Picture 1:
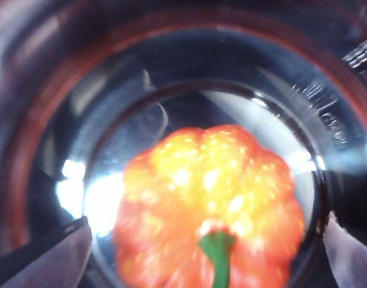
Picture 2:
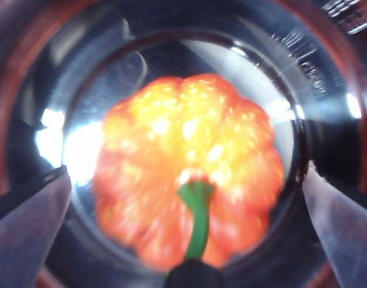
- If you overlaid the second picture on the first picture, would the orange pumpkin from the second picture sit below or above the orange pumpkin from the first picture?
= above
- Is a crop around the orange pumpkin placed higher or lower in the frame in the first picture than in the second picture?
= lower
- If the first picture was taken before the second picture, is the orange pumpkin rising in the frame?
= yes
